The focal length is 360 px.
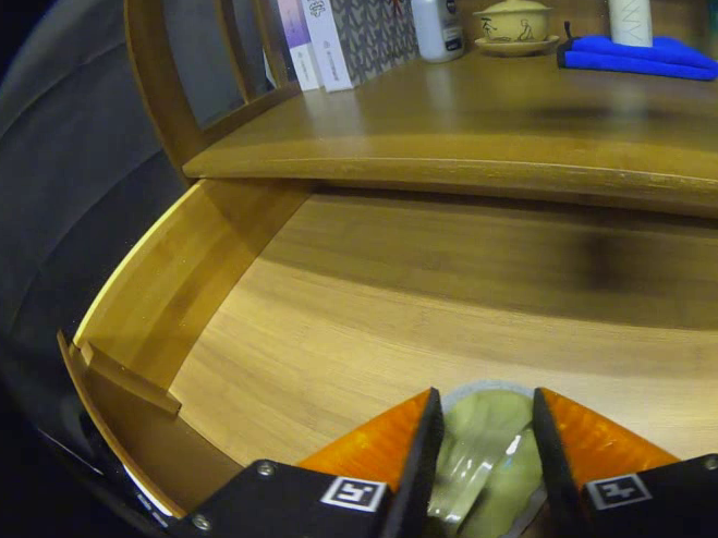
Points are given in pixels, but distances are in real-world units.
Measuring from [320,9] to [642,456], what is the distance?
15.39 inches

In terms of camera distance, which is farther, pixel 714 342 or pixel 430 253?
pixel 430 253

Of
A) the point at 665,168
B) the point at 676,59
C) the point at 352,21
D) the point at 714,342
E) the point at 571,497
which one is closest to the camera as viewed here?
the point at 571,497

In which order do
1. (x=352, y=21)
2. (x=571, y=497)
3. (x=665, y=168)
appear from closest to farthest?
(x=571, y=497)
(x=665, y=168)
(x=352, y=21)

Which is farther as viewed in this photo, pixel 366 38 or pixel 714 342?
pixel 366 38

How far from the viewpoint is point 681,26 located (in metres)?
0.183

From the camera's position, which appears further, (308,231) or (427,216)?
(308,231)

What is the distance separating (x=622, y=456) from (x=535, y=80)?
0.266 meters

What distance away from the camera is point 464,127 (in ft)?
0.537

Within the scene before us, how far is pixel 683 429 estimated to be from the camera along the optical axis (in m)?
0.105

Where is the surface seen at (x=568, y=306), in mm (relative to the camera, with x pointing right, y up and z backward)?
(123, -28, -186)

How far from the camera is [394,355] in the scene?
0.214 meters

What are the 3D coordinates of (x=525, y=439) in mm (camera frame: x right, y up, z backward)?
(55, -75, -109)

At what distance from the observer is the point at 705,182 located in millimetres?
82

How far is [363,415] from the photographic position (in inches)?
7.62

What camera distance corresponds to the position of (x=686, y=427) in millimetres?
105

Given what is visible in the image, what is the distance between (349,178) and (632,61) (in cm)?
24.4

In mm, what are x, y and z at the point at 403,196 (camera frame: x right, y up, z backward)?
(40, 78, -328)

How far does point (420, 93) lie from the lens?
0.233 metres

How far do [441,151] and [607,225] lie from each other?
158 millimetres

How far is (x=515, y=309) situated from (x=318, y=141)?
6.77 inches

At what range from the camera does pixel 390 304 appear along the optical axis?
244mm
